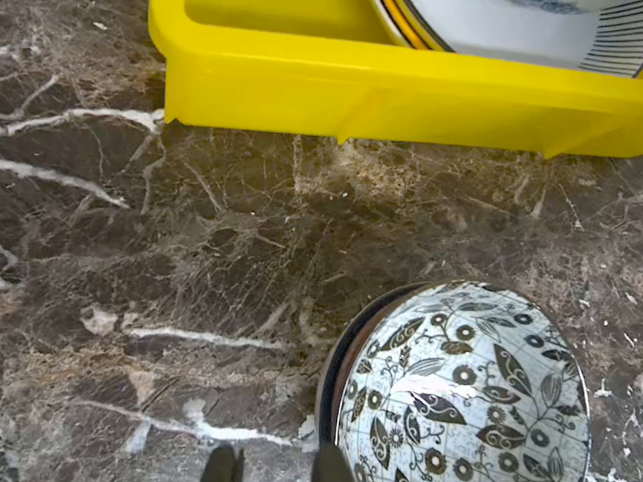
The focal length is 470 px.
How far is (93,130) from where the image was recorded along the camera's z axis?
0.234m

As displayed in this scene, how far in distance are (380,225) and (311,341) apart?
3.06 inches

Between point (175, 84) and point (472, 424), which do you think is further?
point (472, 424)

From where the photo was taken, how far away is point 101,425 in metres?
0.217

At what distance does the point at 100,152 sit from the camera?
0.234 metres

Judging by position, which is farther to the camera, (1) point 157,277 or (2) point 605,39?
(2) point 605,39

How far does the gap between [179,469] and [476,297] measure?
0.159 m

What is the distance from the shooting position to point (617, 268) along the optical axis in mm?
352

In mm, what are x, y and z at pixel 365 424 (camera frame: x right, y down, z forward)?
(19, 82, 234)

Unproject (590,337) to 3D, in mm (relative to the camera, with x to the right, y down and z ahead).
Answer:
(175, 58, 333)

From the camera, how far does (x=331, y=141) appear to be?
11.23 inches

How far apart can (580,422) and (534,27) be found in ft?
0.742

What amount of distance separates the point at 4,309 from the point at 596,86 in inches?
11.60

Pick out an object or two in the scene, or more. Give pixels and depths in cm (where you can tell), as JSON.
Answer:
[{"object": "plastic bin", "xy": [406, 97]}, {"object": "black-white bowl", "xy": [462, 444], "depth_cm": 24.9}]

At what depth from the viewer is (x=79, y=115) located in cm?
23.2

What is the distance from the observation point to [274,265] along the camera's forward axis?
260 mm

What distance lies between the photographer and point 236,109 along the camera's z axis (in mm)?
232

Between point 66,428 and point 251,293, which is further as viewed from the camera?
point 251,293
